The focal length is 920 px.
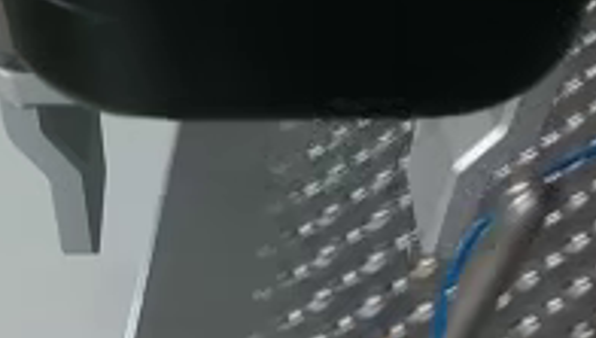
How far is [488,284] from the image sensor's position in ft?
0.828

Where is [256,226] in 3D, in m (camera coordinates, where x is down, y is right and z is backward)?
(0.025, -0.017, -0.391)

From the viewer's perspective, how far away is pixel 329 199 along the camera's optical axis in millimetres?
401

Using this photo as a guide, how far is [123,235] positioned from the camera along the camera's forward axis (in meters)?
0.386

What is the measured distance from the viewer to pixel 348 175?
1.339ft

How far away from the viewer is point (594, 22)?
1.519ft

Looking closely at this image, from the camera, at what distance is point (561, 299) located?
382 mm

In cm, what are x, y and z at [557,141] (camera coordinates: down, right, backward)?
(-1.2, 11.3, -42.3)

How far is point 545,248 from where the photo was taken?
0.395 metres

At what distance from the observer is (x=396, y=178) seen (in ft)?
1.341

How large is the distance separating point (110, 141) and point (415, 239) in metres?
0.141

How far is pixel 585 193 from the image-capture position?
410 millimetres

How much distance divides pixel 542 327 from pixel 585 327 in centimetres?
1.7

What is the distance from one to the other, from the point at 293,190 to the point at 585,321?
5.00 inches

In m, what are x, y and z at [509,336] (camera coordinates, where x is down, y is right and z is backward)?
(0.066, 0.082, -0.372)

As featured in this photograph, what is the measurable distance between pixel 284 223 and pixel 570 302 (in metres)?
0.117

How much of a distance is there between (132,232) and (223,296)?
0.049 meters

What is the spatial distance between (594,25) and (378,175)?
136 millimetres
